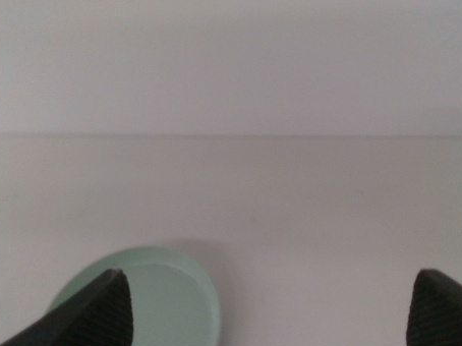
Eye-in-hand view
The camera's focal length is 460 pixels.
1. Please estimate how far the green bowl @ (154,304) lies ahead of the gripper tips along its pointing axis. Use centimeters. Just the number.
31.9
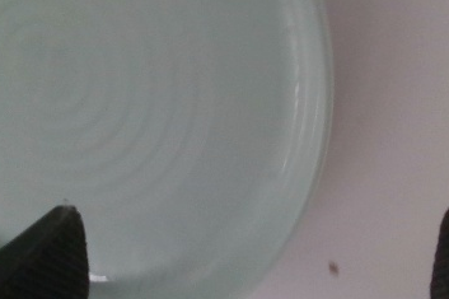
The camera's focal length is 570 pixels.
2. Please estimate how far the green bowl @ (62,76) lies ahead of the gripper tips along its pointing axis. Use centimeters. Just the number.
9.6
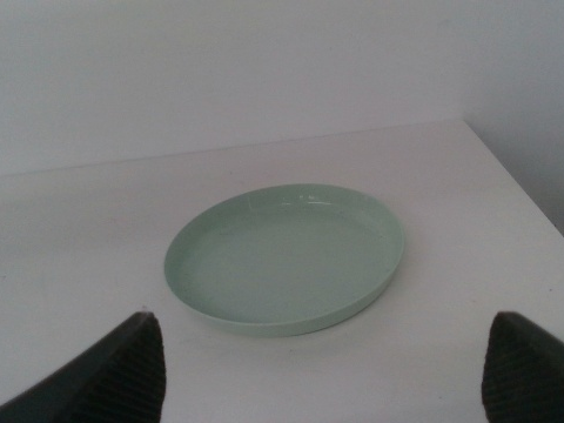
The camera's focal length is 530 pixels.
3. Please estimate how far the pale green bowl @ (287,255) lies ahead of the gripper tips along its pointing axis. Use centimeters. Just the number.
29.2
